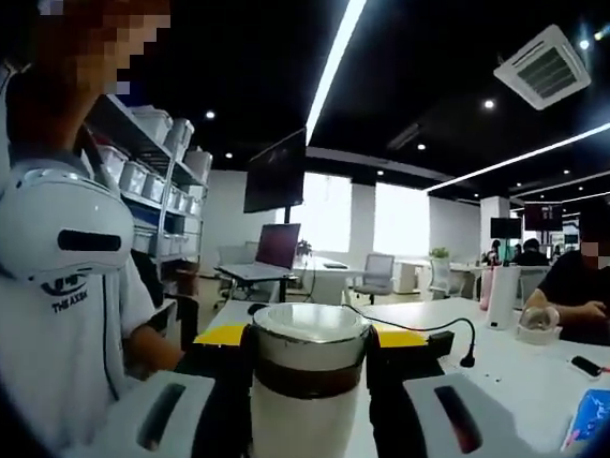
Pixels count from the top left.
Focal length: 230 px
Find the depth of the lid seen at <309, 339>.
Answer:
approximately 8.3cm
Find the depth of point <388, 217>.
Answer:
approximately 523.9cm
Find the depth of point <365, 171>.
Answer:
approximately 515.9cm
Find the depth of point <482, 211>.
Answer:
approximately 483.9cm
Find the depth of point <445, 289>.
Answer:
approximately 286.2cm
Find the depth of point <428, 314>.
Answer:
approximately 77.3cm
